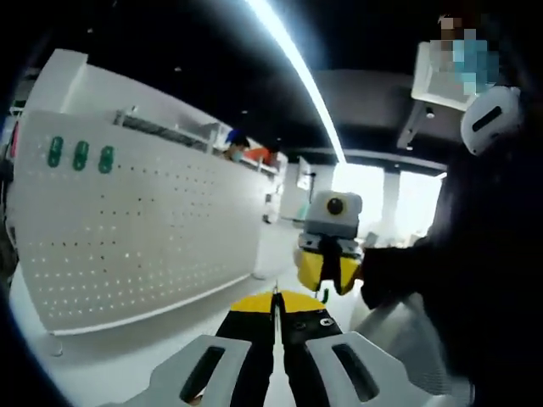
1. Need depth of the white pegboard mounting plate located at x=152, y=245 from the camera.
The distance between the lens and the white pegboard mounting plate located at x=152, y=245 is 28.7 centimeters.
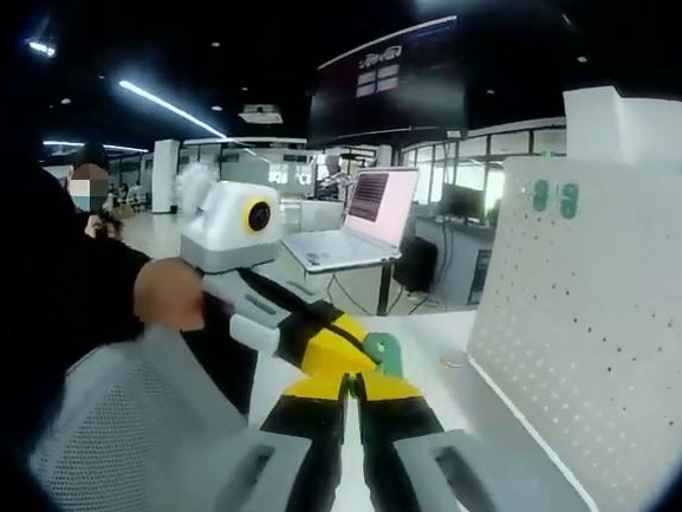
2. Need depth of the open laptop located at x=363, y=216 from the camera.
The distance between the lens and the open laptop located at x=363, y=216 is 81.2 centimeters.
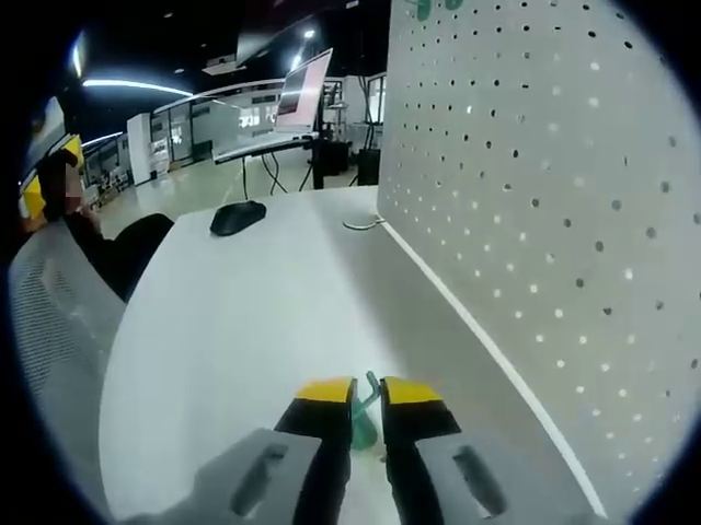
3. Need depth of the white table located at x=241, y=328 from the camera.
The distance between the lens and the white table located at x=241, y=328 is 17.9 centimeters.
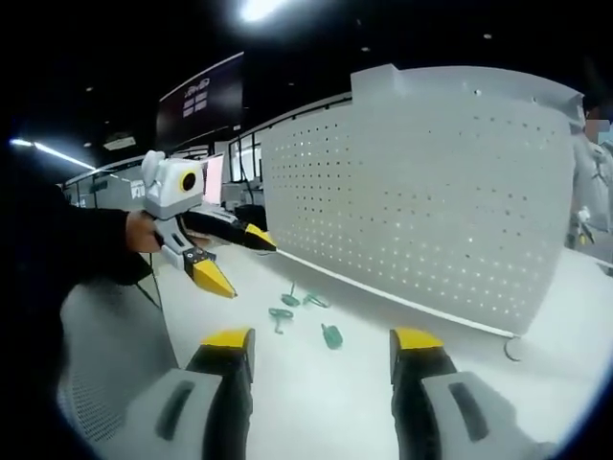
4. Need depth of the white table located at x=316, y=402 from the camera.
The distance between the lens and the white table located at x=316, y=402 is 18.0 centimeters.
